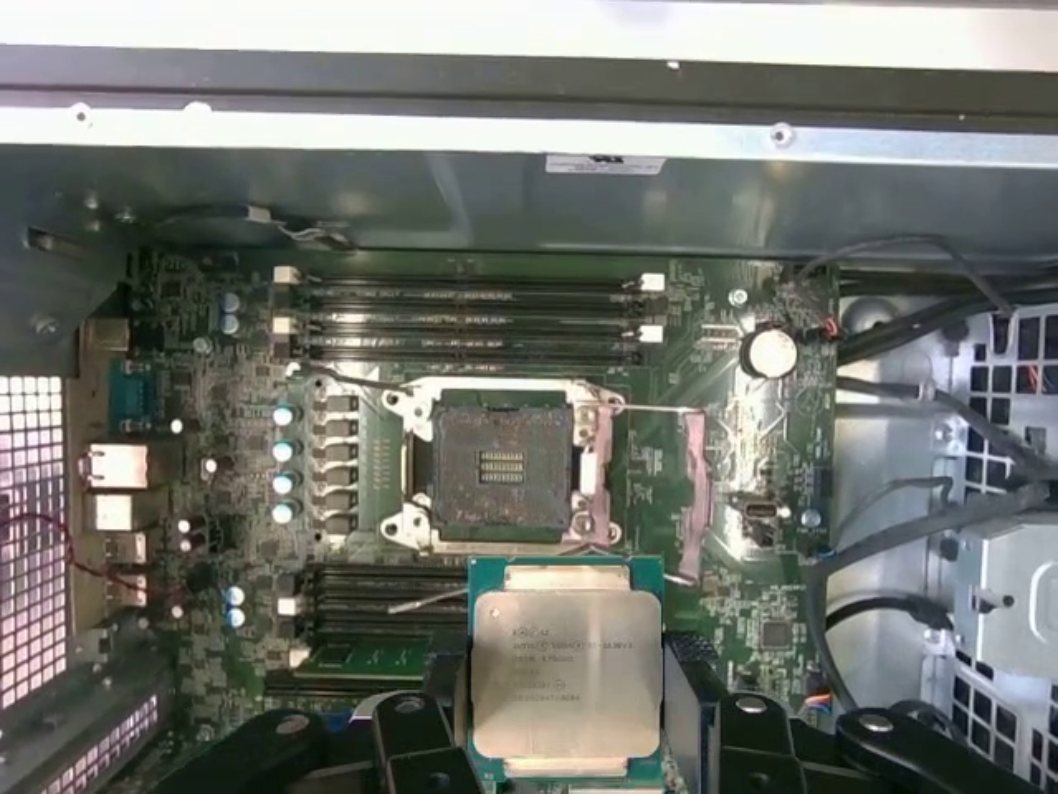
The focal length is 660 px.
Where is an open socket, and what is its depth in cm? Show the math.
Position in the image: (498, 465)
Endpoints: (402, 464), (607, 469)
Span in pixels = √((607 - 402)² + (469 - 464)²) = 205 px
Actual span ≈ 8.7 cm
Distance from the camera = focal length × actual span / span in pixels = 660 × 8.7 / 205 = 28.0 cm
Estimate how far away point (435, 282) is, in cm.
27.8
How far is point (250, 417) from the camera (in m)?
0.282
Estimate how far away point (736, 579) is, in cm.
28.7
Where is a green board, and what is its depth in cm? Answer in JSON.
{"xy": [200, 331], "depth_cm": 28.1}
